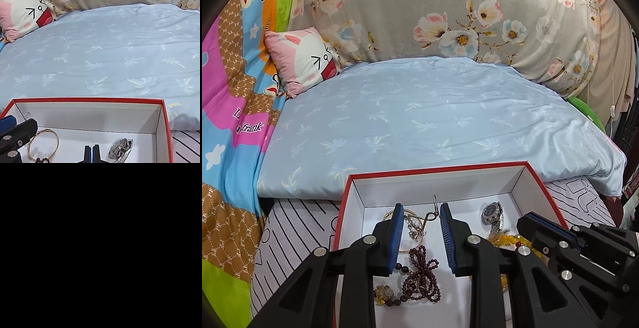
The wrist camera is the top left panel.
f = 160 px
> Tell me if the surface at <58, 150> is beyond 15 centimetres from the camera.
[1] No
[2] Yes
[2] Yes
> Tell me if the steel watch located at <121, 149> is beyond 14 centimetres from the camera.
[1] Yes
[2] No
[1] Yes
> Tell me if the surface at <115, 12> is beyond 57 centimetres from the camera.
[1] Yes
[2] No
[1] Yes
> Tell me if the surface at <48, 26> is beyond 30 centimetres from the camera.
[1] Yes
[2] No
[1] Yes
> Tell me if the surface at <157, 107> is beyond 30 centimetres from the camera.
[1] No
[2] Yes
[1] No
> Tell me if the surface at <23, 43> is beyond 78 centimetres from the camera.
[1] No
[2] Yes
[1] No
